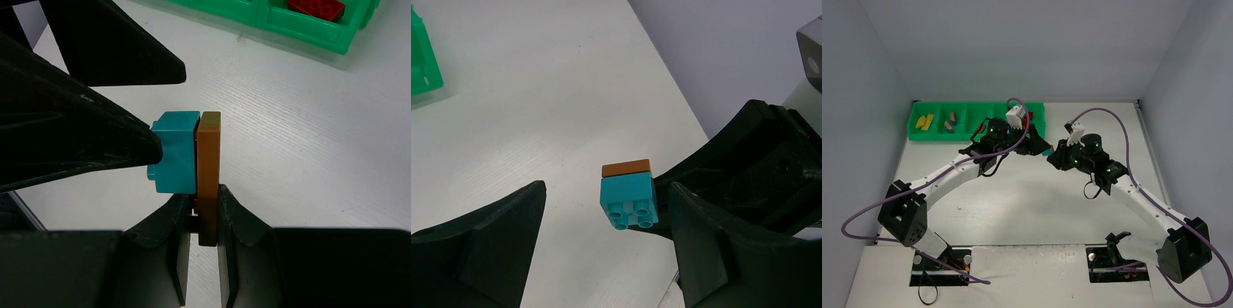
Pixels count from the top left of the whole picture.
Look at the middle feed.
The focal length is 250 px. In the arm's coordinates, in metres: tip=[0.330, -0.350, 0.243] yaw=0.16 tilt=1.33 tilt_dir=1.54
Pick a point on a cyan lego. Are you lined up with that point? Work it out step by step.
Cyan lego: at (628, 200)
Where the gripper would land, going straight down: (601, 187)
Offset right in the image ≈ 0.011 m
Offset up in the image ≈ -0.009 m
Image right, in the arm's axes = (cos(yaw), sin(yaw)) = (cos(0.16), sin(0.16)) = (0.987, 0.159)
Image up, in the arm's axes = (-sin(yaw), cos(yaw)) = (-0.159, 0.987)
Move = offset right × image right + offset up × image up = 0.011 × (0.987, 0.159) + (-0.009) × (-0.159, 0.987) = (0.012, -0.007) m
Target = tip + move = (0.330, -0.350) + (0.012, -0.007) = (0.342, -0.357) m
Distance to move = √(0.012² + (-0.007)²) = 0.014 m
Lined up (within 0.02 m)? 0.014 < 0.02, so yes
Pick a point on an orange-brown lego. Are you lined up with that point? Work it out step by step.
Orange-brown lego: at (627, 168)
Where the gripper would land, going straight down: (601, 187)
Offset right in the image ≈ 0.014 m
Offset up in the image ≈ 0.014 m
Image right, in the arm's axes = (cos(yaw), sin(yaw)) = (cos(0.16), sin(0.16)) = (0.987, 0.159)
Image up, in the arm's axes = (-sin(yaw), cos(yaw)) = (-0.159, 0.987)
Move = offset right × image right + offset up × image up = 0.014 × (0.987, 0.159) + 0.014 × (-0.159, 0.987) = (0.012, 0.016) m
Target = tip + move = (0.330, -0.350) + (0.012, 0.016) = (0.342, -0.334) m
Distance to move = √(0.012² + 0.016²) = 0.02000 m
Lined up (within 0.02 m)? 0.02000 ≥ 0.02, so no
